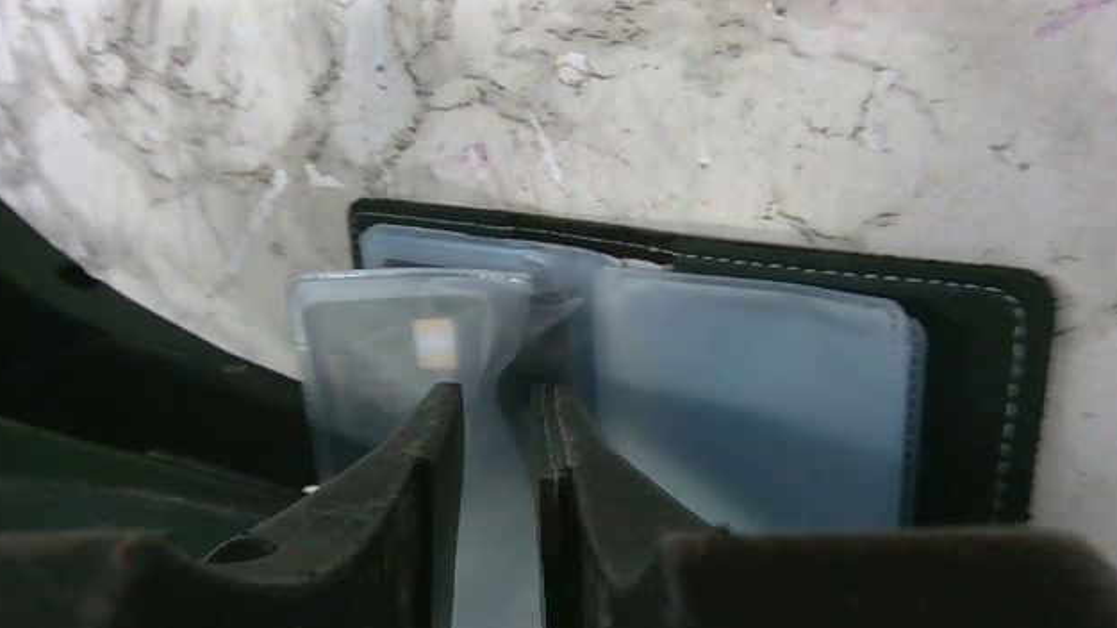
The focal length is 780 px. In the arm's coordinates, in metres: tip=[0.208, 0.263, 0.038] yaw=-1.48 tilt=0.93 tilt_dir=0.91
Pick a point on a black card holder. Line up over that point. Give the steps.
Black card holder: at (978, 305)
Spot straight below the gripper: (515, 392)
Offset right in the image: about 0.073 m
Offset up in the image: about 0.030 m
Image right, in the arm's axes = (cos(yaw), sin(yaw)) = (cos(-1.48), sin(-1.48)) = (0.091, -0.996)
Image up, in the arm's axes = (-sin(yaw), cos(yaw)) = (0.996, 0.091)
Move = offset right * image right + offset up * image up = 0.073 * (0.091, -0.996) + 0.030 * (0.996, 0.091) = (0.037, -0.070) m
New position = tip + move = (0.208, 0.263) + (0.037, -0.070) = (0.245, 0.193) m
Distance to move = sqrt(0.037^2 + (-0.070)^2) = 0.079 m
Lined up to begin with (within 0.02 m)? 0.079 >= 0.02, so no
